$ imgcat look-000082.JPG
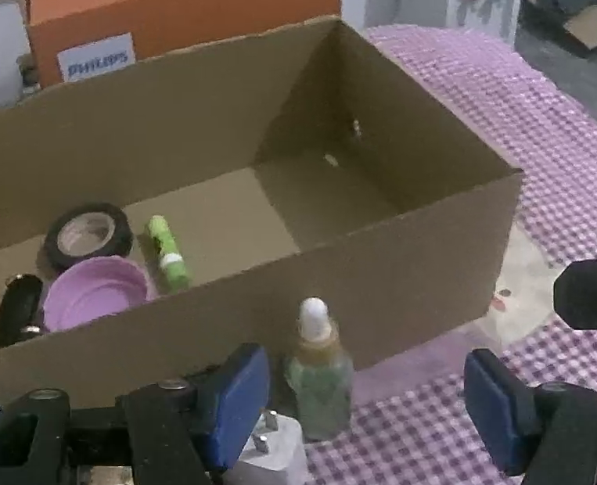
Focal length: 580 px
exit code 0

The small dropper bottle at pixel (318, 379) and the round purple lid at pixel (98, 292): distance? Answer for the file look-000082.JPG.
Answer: 182 millimeters
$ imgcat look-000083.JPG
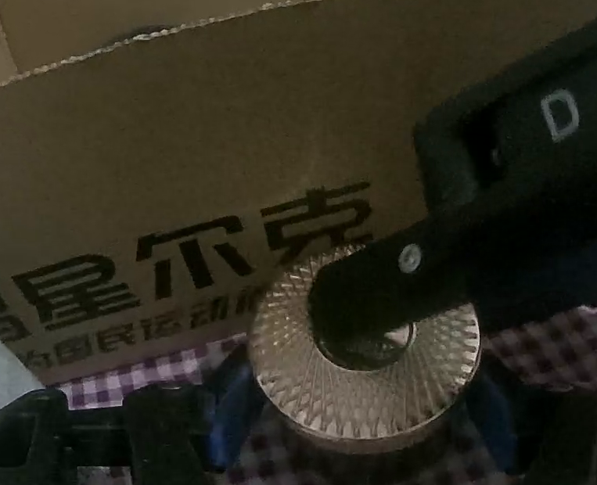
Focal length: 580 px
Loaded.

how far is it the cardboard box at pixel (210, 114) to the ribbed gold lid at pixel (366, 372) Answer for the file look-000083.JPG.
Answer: 67 millimeters
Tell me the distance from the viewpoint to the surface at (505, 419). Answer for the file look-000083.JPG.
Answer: 99 millimeters
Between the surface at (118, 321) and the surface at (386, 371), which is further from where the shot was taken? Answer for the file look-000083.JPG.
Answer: the surface at (118, 321)
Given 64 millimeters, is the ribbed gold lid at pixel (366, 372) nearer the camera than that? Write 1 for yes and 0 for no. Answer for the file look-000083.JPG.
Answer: 0
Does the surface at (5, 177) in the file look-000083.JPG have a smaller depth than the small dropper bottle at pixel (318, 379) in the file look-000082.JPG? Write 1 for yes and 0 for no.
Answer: 1
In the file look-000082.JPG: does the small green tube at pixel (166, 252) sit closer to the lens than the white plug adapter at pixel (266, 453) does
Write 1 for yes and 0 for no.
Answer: 0
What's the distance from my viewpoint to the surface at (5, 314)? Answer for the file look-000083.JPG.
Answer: 158 millimeters
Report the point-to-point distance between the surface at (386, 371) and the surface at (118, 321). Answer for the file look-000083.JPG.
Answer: 89 millimeters
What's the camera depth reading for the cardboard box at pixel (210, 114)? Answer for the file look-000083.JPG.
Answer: 129 millimeters
